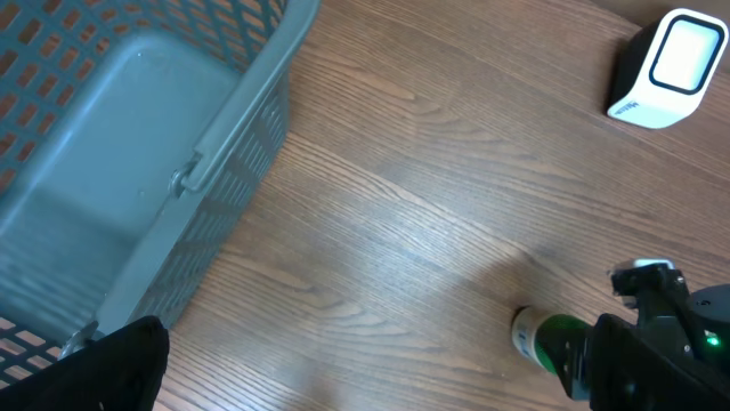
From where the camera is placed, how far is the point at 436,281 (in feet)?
1.56

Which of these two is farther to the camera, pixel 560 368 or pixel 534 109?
pixel 534 109

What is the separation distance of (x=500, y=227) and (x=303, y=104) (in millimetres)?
304

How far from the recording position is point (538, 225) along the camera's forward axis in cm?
49.4

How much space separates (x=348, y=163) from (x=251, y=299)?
0.682 ft

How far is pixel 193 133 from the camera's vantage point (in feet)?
1.53

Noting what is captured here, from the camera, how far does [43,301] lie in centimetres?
42.9

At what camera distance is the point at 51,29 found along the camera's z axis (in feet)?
1.22

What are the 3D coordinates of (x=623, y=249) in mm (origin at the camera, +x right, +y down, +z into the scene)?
(350, 58, 501)

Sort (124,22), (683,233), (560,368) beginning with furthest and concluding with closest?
1. (683,233)
2. (124,22)
3. (560,368)

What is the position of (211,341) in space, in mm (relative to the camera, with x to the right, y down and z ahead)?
(-187, 163, 445)

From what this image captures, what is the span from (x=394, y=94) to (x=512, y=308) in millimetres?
322

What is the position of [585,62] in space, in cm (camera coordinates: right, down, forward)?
(31.3, -20.6, 52.5)

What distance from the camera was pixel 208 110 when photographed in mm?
471

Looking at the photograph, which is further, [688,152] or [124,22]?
[688,152]

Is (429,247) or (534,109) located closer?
(429,247)

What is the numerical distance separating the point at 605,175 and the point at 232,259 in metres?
0.51

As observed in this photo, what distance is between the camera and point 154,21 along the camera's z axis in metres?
0.45

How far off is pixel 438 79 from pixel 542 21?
18.1 centimetres

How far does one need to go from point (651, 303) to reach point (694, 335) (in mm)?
65

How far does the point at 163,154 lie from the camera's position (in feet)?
1.51

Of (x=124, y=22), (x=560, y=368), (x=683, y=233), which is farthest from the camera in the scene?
(x=683, y=233)

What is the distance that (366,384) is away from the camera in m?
0.46
